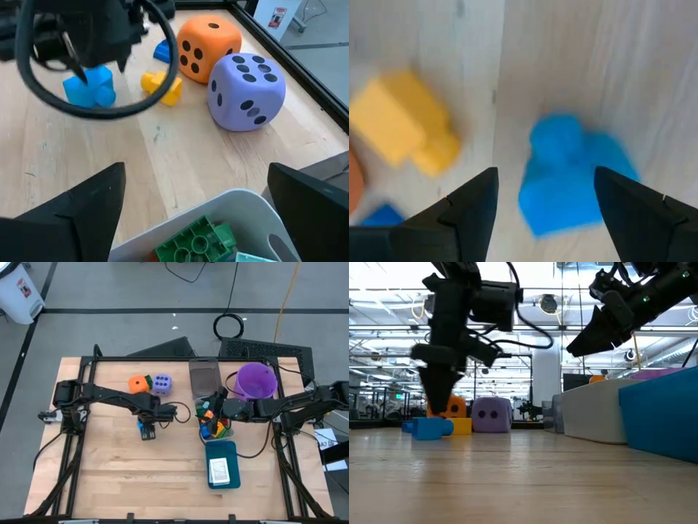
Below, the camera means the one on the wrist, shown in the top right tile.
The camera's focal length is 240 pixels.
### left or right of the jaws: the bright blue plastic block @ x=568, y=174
right

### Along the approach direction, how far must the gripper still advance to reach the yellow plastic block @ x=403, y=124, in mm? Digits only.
23

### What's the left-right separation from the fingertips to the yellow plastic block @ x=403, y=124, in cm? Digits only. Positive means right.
-7.4

